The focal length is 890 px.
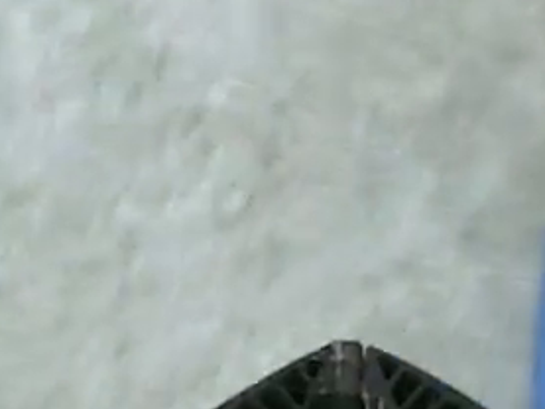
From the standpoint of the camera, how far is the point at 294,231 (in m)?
0.207

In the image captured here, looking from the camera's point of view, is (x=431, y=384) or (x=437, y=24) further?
(x=437, y=24)

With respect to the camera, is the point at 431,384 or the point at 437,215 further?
the point at 437,215

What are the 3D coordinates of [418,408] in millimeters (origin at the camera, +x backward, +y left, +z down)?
(-108, -18, 25)

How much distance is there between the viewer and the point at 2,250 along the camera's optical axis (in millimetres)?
216

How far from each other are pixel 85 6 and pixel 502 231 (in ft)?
0.356

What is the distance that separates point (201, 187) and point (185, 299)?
0.026 meters

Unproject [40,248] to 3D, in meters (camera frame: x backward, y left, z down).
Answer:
(-0.215, 0.052, 0.010)

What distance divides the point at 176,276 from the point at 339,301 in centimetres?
3.8

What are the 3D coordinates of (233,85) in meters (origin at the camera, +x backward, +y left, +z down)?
(-0.209, 0.009, -0.027)

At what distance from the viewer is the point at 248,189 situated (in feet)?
0.685

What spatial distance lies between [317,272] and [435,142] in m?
0.040

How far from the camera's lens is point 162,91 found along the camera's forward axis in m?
0.211

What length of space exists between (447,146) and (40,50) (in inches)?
3.76

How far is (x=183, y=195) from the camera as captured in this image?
21.1 cm

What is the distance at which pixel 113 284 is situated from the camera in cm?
21.3

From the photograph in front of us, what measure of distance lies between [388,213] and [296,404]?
0.325ft

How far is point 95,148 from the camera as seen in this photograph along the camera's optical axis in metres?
0.213

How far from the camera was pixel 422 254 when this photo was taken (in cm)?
20.4

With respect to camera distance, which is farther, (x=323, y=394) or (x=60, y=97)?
(x=60, y=97)

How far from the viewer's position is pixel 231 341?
0.689 ft
